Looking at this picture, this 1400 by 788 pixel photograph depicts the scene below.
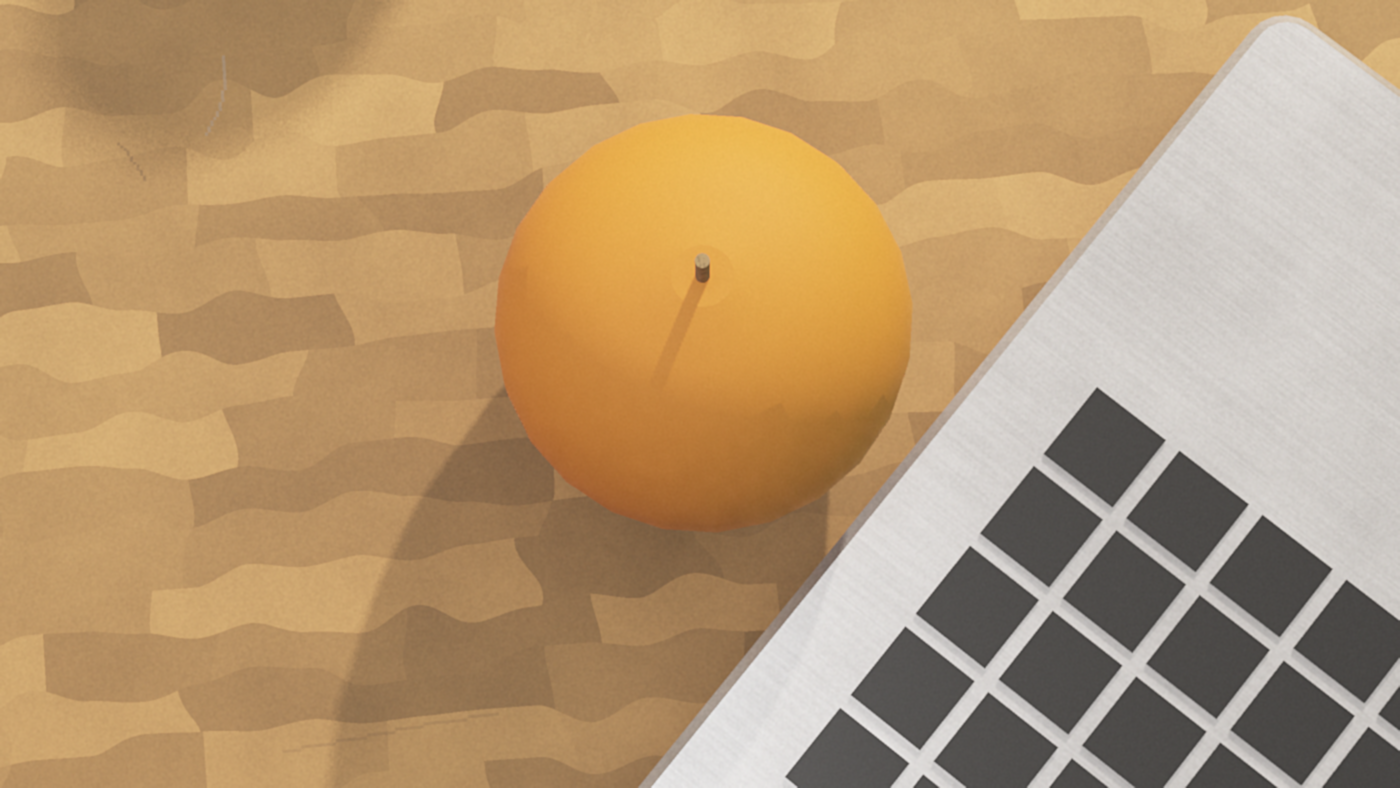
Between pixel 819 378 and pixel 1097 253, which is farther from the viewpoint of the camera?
pixel 1097 253

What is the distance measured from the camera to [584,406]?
52.9 cm

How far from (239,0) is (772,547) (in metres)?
0.149

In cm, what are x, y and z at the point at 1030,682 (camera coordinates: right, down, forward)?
(6.0, 5.2, 56.3)

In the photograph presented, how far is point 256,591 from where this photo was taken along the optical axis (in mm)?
581

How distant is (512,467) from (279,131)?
0.080 meters

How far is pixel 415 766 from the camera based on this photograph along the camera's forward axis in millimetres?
574

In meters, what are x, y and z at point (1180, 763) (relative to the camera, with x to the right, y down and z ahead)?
(0.086, 0.066, 0.560)

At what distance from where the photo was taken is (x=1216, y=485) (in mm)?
571

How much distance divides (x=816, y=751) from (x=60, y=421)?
0.155 metres

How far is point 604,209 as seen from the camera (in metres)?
0.530

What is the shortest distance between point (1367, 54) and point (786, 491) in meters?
0.154

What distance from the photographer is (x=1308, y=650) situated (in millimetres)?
564

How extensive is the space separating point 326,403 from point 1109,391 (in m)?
0.146

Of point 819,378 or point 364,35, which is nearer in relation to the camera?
point 819,378

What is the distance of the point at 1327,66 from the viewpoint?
588 mm

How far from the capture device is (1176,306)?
579 millimetres

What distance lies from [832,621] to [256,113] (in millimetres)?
149

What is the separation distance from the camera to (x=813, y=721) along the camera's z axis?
1.847ft

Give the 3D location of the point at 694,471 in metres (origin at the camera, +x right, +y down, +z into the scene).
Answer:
(-0.001, 0.013, 0.530)

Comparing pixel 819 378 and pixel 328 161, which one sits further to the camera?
pixel 328 161
